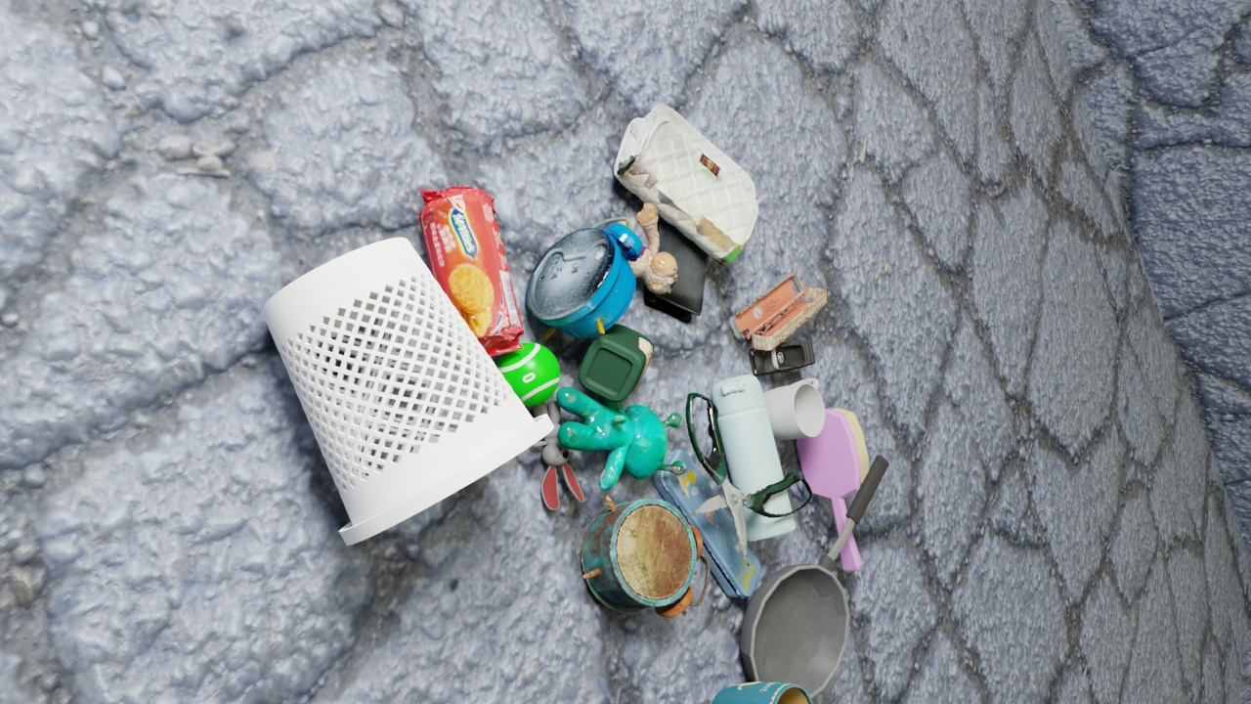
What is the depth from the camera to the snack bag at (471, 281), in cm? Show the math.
Edges: (449, 186), (491, 356)
Physical size across the view ~ 17.3 cm
Size in pixels = sqrt((491 - 449)**2 + (356 - 186)**2) = 175 px
Focal length ~ 900 px
Distance from the camera = focal length * physical size / size in pixels = 900 * 17.3 / 175 = 89.0 cm
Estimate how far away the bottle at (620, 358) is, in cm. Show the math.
Edges: (634, 330), (594, 395)
Physical size across the view ~ 8.6 cm
Size in pixels = sqrt((634 - 594)**2 + (395 - 330)**2) = 76 px
Distance from the camera = focal length * physical size / size in pixels = 900 * 8.6 / 76 = 101.8 cm
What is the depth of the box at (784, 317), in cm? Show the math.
Edges: (741, 340), (815, 286)
Physical size across the view ~ 12.9 cm
Size in pixels = sqrt((815 - 741)**2 + (340 - 286)**2) = 92 px
Distance from the camera = focal length * physical size / size in pixels = 900 * 12.9 / 92 = 126.2 cm
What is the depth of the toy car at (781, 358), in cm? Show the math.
Edges: (751, 365), (813, 350)
Physical size across the view ~ 8.8 cm
Size in pixels = sqrt((813 - 751)**2 + (365 - 350)**2) = 64 px
Distance from the camera = focal length * physical size / size in pixels = 900 * 8.8 / 64 = 123.8 cm
